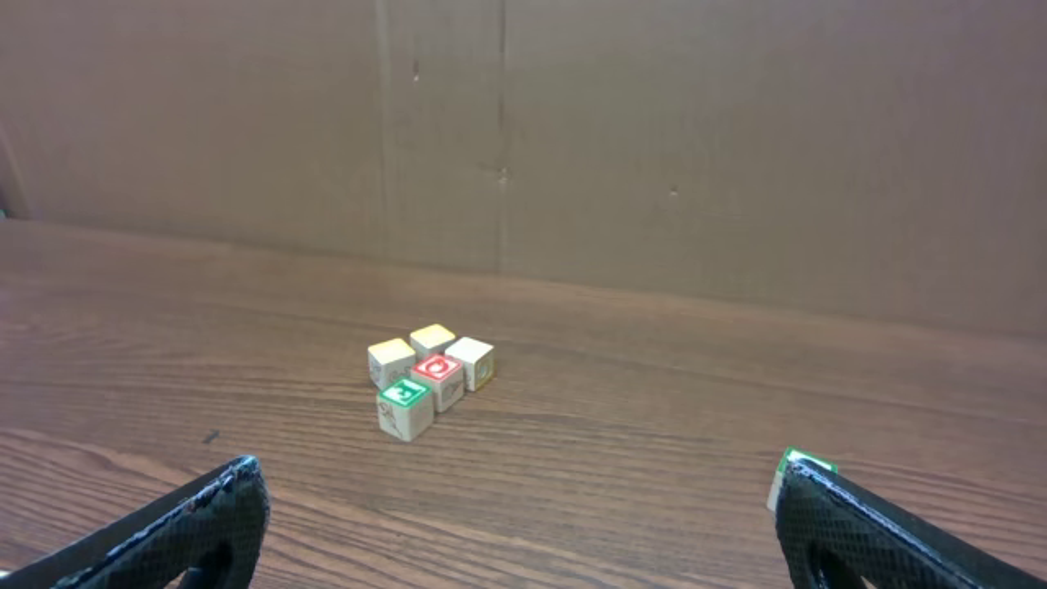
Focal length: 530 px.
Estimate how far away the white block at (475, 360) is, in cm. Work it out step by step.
Actual size ≈ 4.1 cm
Edge pixels: (461, 338), (487, 379)
Size in the image = sqrt((487 - 461)^2 + (379 - 338)^2) = 49 px
Depth = focal length * actual size / size in the image = 530 * 4.1 / 49 = 44.3 cm
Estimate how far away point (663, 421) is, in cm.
40.4
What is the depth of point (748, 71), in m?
0.511
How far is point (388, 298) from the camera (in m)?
0.589
